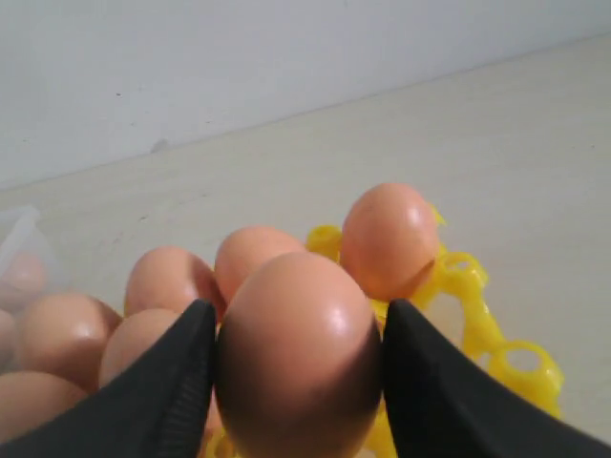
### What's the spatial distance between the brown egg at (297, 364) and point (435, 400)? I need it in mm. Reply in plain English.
Taking depth into account, the brown egg at (297, 364) and point (435, 400) are 27 mm apart.

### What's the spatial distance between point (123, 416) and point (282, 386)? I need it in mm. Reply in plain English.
Taking depth into account, point (123, 416) and point (282, 386) are 33 mm apart.

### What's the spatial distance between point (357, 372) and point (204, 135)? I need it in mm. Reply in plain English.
Taking depth into account, point (357, 372) and point (204, 135) are 408 mm apart.

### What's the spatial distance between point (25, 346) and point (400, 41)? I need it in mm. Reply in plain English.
Taking depth into account, point (25, 346) and point (400, 41) are 367 mm apart.

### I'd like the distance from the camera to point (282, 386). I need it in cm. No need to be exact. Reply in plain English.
The estimated depth of point (282, 386) from the camera is 9 cm.

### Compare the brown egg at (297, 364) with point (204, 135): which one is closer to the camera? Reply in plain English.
Of the brown egg at (297, 364) and point (204, 135), the one in front from the camera's view is the brown egg at (297, 364).

